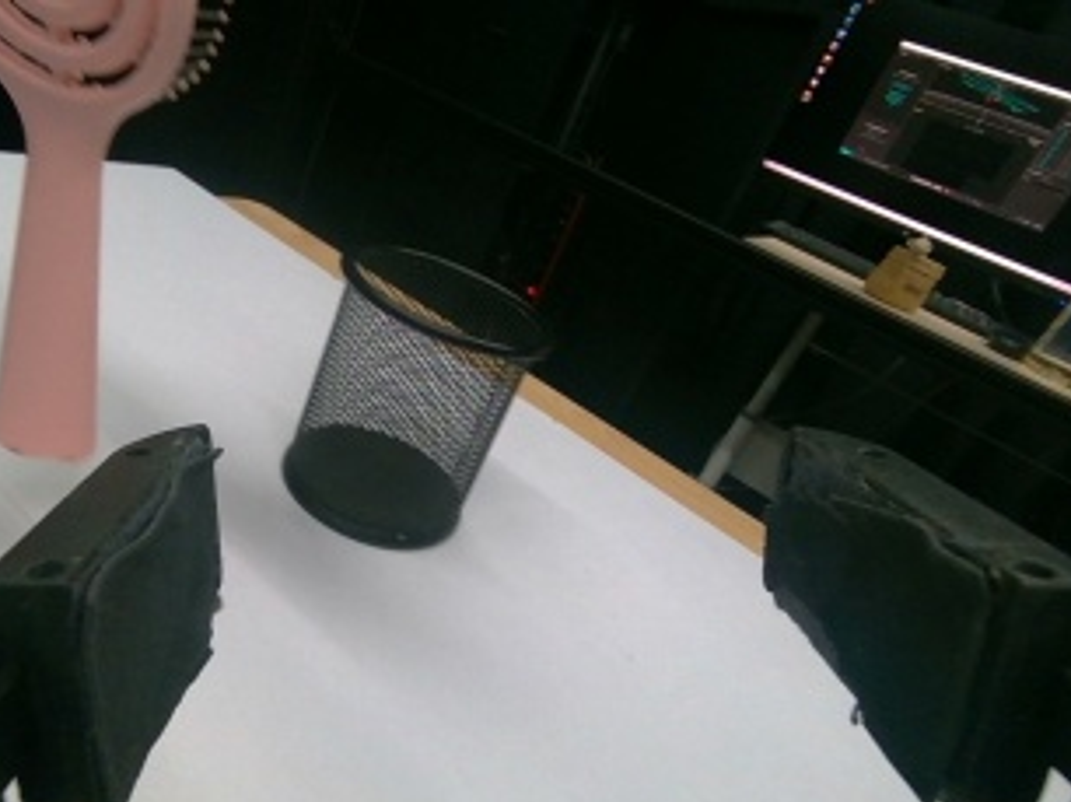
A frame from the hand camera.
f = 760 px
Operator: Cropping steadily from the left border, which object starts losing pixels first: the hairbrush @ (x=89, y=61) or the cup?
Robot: the hairbrush
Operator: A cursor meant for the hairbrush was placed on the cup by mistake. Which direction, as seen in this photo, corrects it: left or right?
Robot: left
